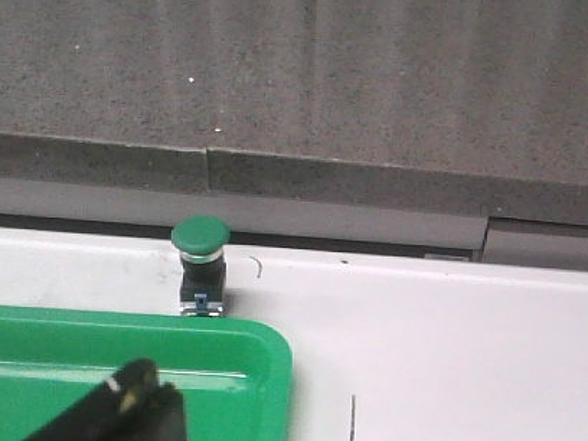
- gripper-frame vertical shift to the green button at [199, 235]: Down 4.5 inches.
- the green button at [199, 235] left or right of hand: Left.
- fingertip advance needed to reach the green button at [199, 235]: 13.7 inches.
